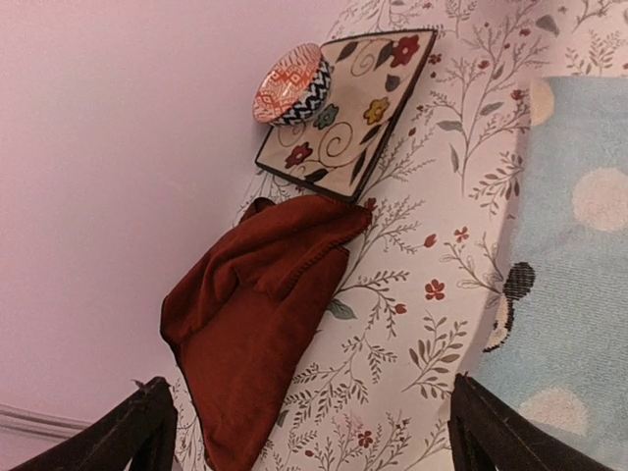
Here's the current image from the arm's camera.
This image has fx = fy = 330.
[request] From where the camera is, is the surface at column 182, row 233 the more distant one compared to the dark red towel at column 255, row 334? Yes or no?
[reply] yes
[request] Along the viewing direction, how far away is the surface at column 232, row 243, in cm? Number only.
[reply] 36.9
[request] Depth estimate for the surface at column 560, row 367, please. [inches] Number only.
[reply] 5.5
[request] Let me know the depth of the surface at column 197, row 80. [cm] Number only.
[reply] 38.9
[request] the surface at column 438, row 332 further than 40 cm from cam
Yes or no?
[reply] no
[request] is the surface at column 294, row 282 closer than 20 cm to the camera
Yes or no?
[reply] no
